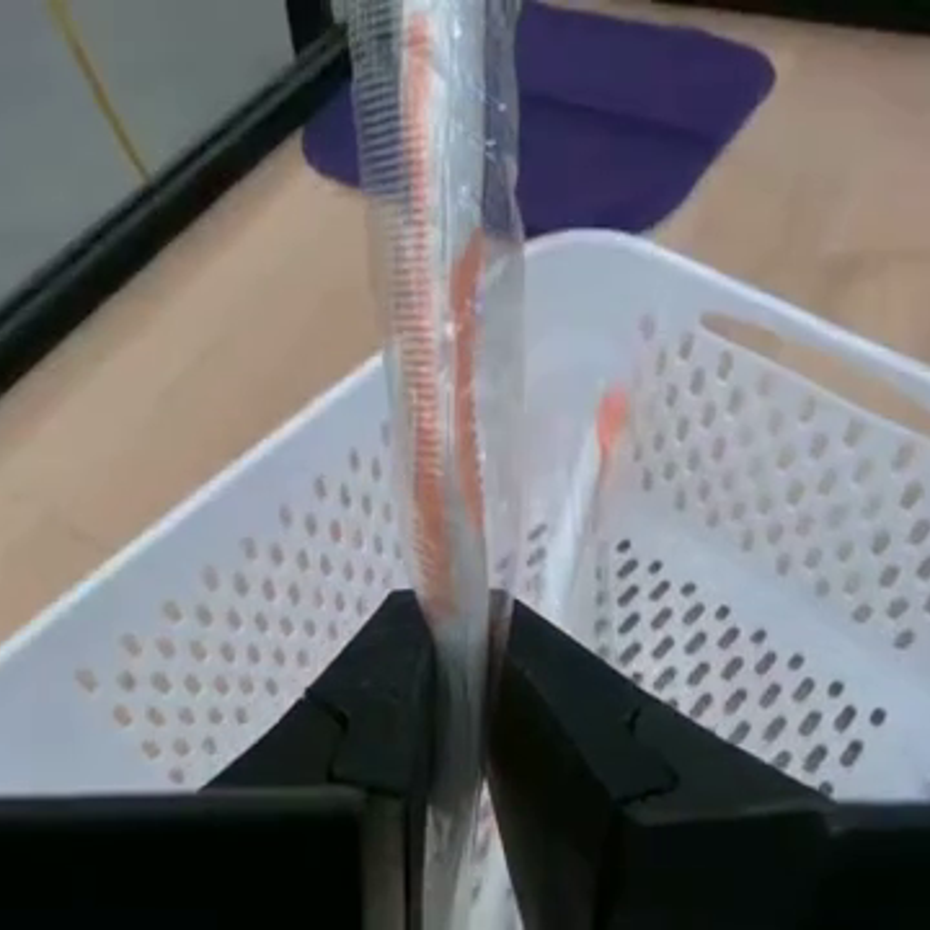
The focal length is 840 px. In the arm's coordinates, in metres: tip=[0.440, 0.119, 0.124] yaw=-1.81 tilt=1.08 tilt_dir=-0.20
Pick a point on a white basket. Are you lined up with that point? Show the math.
White basket: at (892, 598)
Spot straight below the gripper: (445, 619)
Error right in the picture ≈ 0.111 m
Error up in the picture ≈ 0.055 m
Picture right, in the arm's axes = (cos(yaw), sin(yaw)) = (cos(-1.81), sin(-1.81)) = (-0.237, -0.972)
Picture up, in the arm's axes = (-sin(yaw), cos(yaw)) = (0.972, -0.237)
Move = error right · picture right + error up · picture up = 0.111 · (-0.237, -0.972) + 0.055 · (0.972, -0.237) = (0.027, -0.121) m
Goal = tip + move = (0.440, 0.119) + (0.027, -0.121) = (0.467, -0.002) m
Distance to move = √(0.027² + (-0.121)²) = 0.124 m
Lined up (within 0.02 m)? 0.124 ≥ 0.02, so no
